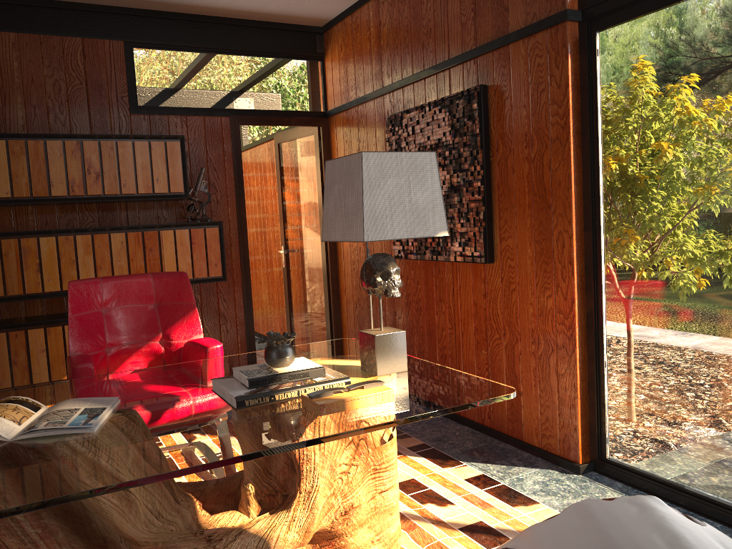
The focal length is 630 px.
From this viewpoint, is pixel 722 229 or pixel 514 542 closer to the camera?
pixel 514 542

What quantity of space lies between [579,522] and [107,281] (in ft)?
8.18

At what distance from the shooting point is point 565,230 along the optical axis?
2.73 meters

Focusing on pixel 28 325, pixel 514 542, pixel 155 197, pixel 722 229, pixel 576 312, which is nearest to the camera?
pixel 514 542

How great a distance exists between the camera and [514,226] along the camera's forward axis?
3017 millimetres

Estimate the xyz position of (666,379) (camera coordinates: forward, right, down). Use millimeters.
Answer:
(2449, 1161, 405)

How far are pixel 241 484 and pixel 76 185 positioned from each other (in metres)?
2.26

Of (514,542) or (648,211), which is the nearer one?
(514,542)

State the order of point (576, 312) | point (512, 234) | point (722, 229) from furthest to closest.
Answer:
1. point (512, 234)
2. point (576, 312)
3. point (722, 229)

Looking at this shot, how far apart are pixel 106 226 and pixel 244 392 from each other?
2601mm

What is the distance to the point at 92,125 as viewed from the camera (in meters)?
3.96

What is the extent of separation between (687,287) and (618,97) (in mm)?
795

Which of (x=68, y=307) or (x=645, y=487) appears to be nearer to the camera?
(x=645, y=487)

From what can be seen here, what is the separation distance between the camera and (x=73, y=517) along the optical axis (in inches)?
70.8

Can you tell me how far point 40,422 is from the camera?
5.68ft

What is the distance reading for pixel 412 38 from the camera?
3638 millimetres

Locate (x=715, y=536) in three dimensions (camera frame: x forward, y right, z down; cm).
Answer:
(125, 69, 52)

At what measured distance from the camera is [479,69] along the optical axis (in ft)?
10.3

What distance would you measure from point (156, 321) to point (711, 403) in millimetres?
2443

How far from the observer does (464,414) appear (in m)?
3.52

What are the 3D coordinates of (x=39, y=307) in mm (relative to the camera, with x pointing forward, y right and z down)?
(3875, -1995, 199)

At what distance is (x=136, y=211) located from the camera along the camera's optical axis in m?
4.11

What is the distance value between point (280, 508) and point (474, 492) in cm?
96
